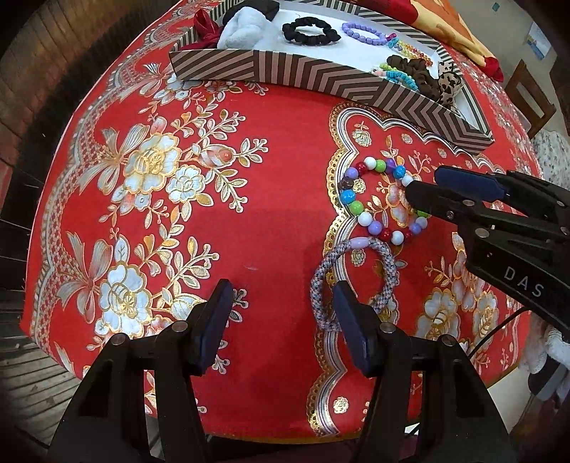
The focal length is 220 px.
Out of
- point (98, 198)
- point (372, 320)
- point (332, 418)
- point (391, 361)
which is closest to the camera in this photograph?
point (391, 361)

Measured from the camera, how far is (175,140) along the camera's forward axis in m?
0.144

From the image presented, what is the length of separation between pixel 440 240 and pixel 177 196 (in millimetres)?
200

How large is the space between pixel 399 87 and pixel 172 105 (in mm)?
190

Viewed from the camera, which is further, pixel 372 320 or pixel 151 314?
pixel 151 314

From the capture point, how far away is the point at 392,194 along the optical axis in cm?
14.7

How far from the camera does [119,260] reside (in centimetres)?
12.4

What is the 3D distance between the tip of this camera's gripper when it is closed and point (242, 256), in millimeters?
31

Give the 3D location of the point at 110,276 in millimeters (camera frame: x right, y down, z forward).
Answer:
(-123, 31, 121)

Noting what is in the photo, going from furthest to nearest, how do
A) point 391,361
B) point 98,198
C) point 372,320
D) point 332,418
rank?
point 98,198
point 332,418
point 372,320
point 391,361

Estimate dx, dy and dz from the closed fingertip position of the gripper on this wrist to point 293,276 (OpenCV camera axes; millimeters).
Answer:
(7, -9, 0)

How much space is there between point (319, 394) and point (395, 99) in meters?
0.231

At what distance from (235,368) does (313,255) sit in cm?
8.7

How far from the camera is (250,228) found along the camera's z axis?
13.5cm

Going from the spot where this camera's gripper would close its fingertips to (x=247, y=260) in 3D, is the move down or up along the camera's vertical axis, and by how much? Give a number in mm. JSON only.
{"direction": "up", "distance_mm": 18}

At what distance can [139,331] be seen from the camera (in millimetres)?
115

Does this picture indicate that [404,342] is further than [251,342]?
No

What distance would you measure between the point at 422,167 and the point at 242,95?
16.5 cm

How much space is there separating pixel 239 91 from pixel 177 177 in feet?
0.300

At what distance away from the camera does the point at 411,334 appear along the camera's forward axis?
12.7 centimetres

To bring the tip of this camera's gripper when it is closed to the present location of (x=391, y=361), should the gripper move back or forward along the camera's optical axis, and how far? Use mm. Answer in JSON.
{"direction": "back", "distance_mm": 72}

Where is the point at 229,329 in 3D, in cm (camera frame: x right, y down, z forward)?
(-3.2, 5.8, 12.2)

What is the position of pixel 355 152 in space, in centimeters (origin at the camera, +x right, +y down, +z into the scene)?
(5.5, -6.1, 15.1)

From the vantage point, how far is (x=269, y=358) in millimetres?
119

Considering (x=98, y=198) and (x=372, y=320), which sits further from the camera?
(x=98, y=198)

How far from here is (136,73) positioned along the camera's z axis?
16.1 centimetres

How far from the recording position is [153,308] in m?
0.120
